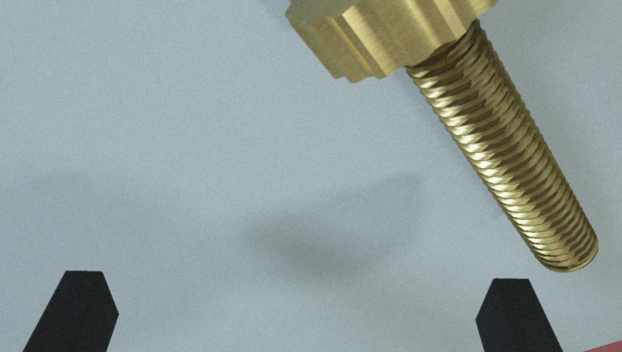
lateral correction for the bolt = right
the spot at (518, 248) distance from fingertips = 87 mm
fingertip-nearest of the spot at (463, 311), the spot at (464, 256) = the spot at (464, 256)
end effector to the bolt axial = 17 mm
